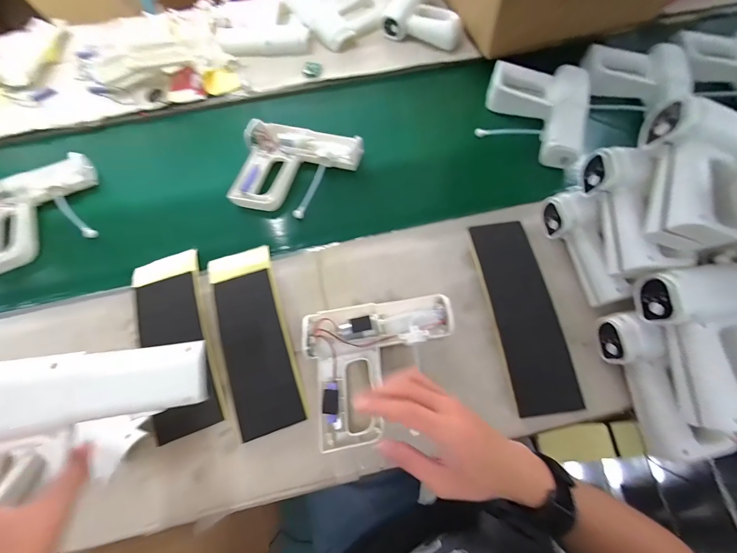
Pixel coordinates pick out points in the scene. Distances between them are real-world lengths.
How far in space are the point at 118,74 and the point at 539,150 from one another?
882 millimetres

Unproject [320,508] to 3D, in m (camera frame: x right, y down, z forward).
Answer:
(-0.081, 0.394, 0.534)

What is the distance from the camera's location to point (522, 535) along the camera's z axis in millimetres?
290

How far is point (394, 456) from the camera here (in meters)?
0.279

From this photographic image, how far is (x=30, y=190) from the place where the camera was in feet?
1.901

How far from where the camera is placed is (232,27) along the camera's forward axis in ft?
2.487

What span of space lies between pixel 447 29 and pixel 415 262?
56.0 cm

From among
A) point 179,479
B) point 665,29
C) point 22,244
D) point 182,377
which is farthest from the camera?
point 665,29

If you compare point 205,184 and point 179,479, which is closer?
point 179,479

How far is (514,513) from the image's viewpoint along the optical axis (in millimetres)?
296

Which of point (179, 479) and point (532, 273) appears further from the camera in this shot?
point (532, 273)

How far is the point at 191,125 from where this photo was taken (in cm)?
68.3

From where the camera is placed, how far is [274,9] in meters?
0.777

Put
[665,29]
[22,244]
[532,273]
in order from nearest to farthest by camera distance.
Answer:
[532,273]
[22,244]
[665,29]

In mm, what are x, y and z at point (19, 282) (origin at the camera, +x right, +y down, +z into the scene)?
(-586, 10, 528)

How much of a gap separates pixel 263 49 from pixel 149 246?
1.684ft

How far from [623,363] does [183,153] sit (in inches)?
34.36

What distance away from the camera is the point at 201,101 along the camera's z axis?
0.685 m

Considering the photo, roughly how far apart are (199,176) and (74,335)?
371 mm

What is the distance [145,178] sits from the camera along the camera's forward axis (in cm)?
64.4

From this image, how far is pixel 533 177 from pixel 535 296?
28.2cm

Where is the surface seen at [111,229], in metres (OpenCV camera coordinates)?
(-0.484, -0.088, 0.592)

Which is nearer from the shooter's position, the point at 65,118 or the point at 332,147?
the point at 332,147
